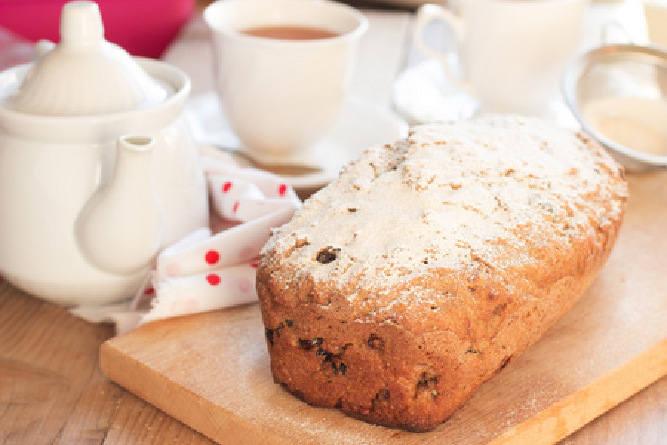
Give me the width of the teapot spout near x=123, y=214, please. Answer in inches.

1.6 inches

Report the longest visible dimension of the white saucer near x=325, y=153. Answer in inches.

5.8 inches

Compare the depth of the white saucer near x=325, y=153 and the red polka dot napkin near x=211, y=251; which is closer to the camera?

The red polka dot napkin

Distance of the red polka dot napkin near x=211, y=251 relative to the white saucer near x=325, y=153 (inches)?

7.9 inches

